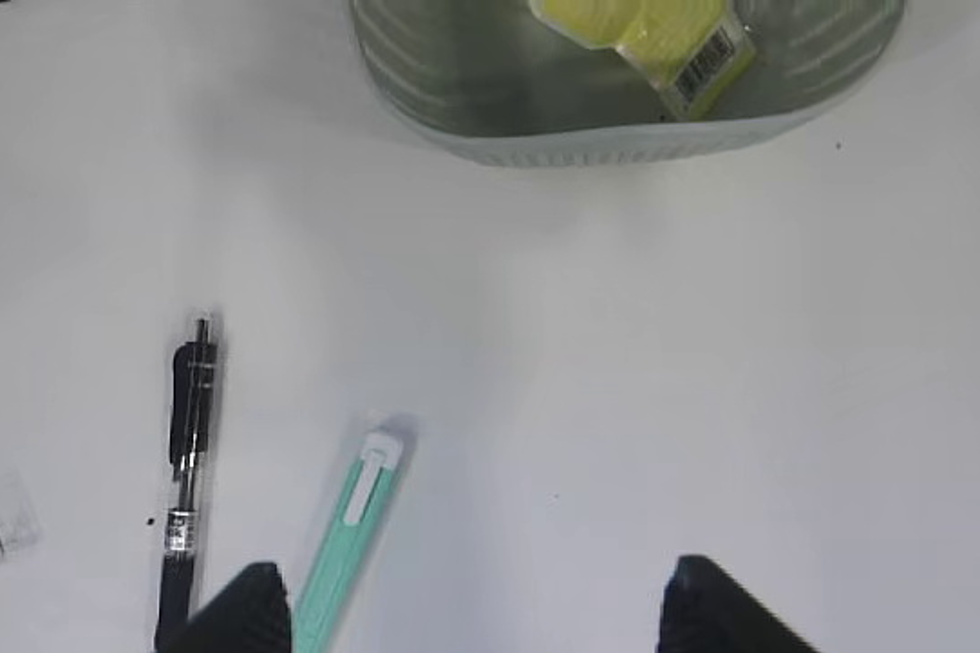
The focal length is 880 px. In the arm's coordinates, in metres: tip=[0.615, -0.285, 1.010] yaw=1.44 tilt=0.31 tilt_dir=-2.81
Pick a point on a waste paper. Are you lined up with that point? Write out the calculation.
Waste paper: at (655, 37)
Where the gripper would land: (540, 384)
Gap right in the image ≈ 0.038 m
Gap up in the image ≈ 0.120 m
Image right, in the arm's axes = (cos(yaw), sin(yaw)) = (cos(1.44), sin(1.44)) = (0.130, 0.991)
Image up, in the arm's axes = (-sin(yaw), cos(yaw)) = (-0.991, 0.130)
Move = gap right × image right + gap up × image up = 0.038 × (0.130, 0.991) + 0.120 × (-0.991, 0.130) = (-0.114, 0.053) m
New position = tip + move = (0.615, -0.285) + (-0.114, 0.053) = (0.501, -0.232) m
Distance to move = √((-0.114)² + 0.053²) = 0.126 m
Lined up (within 0.02 m)? 0.126 ≥ 0.02, so no
